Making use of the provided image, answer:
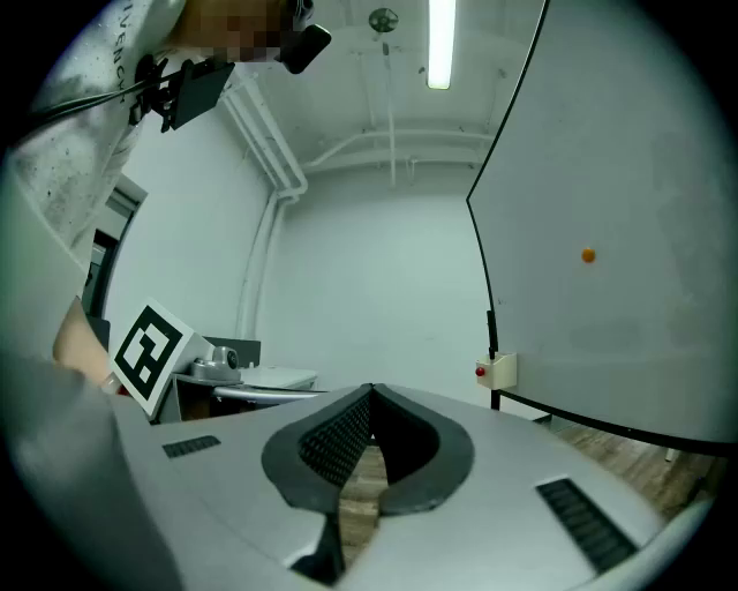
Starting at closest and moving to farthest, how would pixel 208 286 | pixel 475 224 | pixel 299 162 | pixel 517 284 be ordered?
pixel 517 284, pixel 475 224, pixel 208 286, pixel 299 162

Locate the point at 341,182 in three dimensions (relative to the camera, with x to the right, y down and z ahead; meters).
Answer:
(-0.458, -1.761, 2.460)

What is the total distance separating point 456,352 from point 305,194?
10.152 ft

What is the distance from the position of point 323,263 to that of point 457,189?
2.204 meters

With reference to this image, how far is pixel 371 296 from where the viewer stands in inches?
77.80

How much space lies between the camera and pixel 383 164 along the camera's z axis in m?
2.392

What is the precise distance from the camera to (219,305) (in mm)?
1454

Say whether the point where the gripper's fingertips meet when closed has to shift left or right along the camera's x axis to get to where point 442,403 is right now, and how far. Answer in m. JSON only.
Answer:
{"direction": "right", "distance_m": 0.043}

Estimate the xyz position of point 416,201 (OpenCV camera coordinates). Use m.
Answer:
(0.637, -1.294, 2.213)

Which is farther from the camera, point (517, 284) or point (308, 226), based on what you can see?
point (308, 226)

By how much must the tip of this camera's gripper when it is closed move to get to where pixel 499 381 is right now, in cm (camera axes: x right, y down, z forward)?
(44.4, 24.2, 37.0)

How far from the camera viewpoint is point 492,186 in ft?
1.971

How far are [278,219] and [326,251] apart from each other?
2.997 ft

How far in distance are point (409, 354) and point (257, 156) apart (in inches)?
115.70

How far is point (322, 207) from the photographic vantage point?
7.823 feet

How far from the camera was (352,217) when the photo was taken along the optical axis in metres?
2.269

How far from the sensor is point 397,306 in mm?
1911

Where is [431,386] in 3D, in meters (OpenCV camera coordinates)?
(0.645, 0.970, 1.671)

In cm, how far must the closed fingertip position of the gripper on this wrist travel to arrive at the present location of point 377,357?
182.2

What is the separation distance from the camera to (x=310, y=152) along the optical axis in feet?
6.873

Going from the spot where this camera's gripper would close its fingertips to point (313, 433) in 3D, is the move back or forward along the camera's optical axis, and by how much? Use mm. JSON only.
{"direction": "back", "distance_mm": 51}

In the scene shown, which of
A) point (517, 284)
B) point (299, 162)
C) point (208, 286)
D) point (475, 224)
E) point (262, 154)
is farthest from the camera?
point (299, 162)

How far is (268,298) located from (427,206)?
2.457 metres

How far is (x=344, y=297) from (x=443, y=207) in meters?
1.795

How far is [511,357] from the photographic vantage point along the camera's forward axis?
0.494 metres

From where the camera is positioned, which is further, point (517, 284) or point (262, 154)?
point (262, 154)

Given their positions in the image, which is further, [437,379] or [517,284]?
[437,379]
